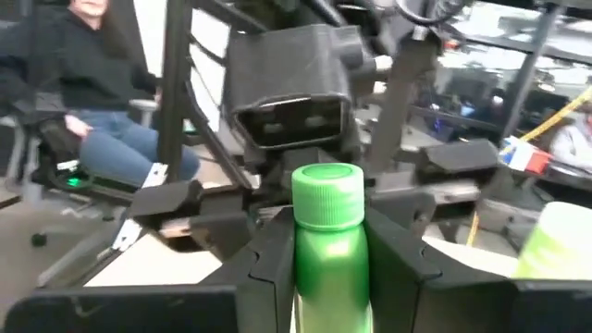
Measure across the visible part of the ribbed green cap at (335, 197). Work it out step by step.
Actual span ≈ 2.1 cm
Opposite edges: (291, 197), (363, 197)
Span in the image = 363 − 291 = 72 px
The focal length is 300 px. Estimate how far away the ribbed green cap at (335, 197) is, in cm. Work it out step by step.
Distance from the camera = focal length × actual span ÷ span in the image = 300 × 2.1 ÷ 72 = 8.8 cm
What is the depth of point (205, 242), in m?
0.145
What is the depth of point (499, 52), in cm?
310.6
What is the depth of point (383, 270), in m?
0.077
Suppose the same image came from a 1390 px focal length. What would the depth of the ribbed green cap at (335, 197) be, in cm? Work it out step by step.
Distance from the camera = focal length × actual span ÷ span in the image = 1390 × 2.1 ÷ 72 = 40.5 cm
